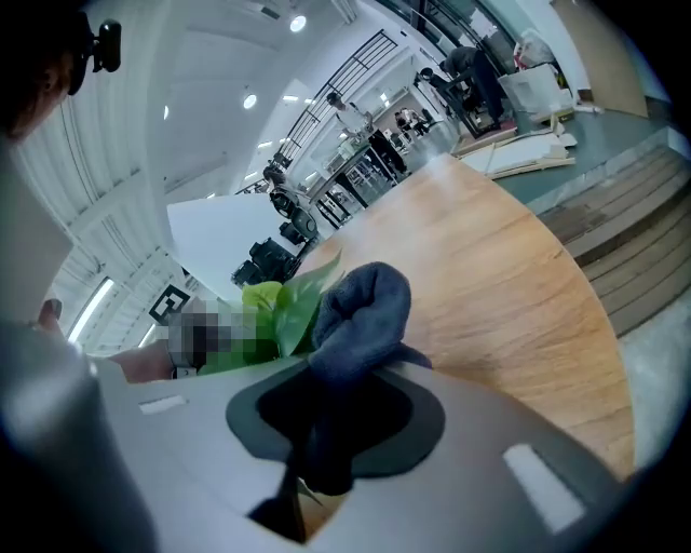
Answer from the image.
Q: Which is at less depth: pixel [292, 238] or pixel [411, 201]?
A: Pixel [411, 201].
Q: What's the distance to pixel [224, 243] from the camera position? Round it.
A: 332 centimeters.
Q: Looking at this photo, would you say pixel [474, 313] is nearer to the camera than pixel [248, 230]? Reply YES or NO.
A: YES.
Q: I want to know how far pixel [350, 131] is from the camera. Round it.
A: 208 centimeters.
Q: Estimate the camera's range to pixel [355, 231]. Round it.
A: 68 centimeters.
Q: Distance of pixel [224, 243] relative to pixel [474, 313]? Round it.
A: 439 centimeters.
Q: How far is it from pixel [411, 201] over to pixel [355, 231]? Round it.
A: 28 centimeters.
